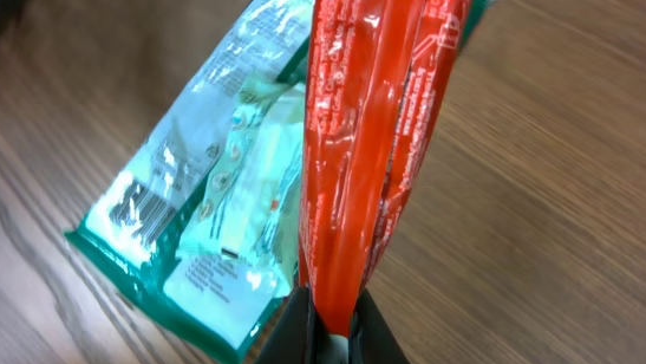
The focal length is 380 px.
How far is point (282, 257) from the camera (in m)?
0.200
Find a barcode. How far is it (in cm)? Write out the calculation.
Position in the image: (143, 212)
Edge pixels: (122, 198), (162, 229)
Size in the image = sqrt((162 - 122)**2 + (229 - 198)**2) = 51 px
Actual size ~ 3.3 cm
Distance = focal length * actual size / size in the image = 380 * 3.3 / 51 = 24.6 cm
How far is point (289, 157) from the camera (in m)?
0.202
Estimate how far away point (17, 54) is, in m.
0.301
